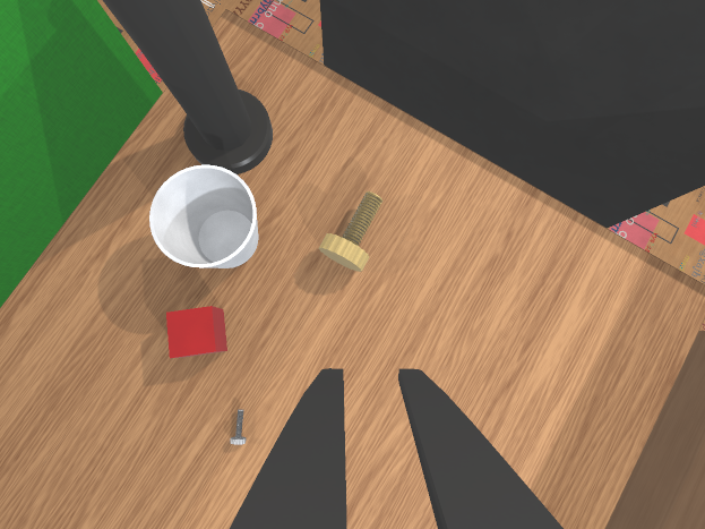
Prompt: If you measured from the camera, how much farther would pixel x=403, y=71 be than the cup at x=205, y=218?
Response: About 0.317 meters.

Prompt: Looking at this photo, what's the depth of the bolt at x=347, y=245?
Response: About 0.418 meters.

Prompt: I need the actual distance from pixel x=423, y=339 to the bolt at x=347, y=245, not the on-screen one.
Response: About 0.124 meters.

Prompt: Taking depth into account, what's the distance between the cup at x=205, y=218 and the block at x=196, y=332?
Response: About 0.122 meters.

Prompt: How much further from the camera does pixel x=643, y=165 appear to be than the block at x=196, y=332?
Response: About 0.252 meters.

Prompt: Has pixel x=423, y=339 got more than 1.1 meters of space between it and the camera? Yes or no?
Response: No.

Prompt: Where along the depth axis is pixel x=527, y=376, counting from the camera?
Response: About 0.448 meters.

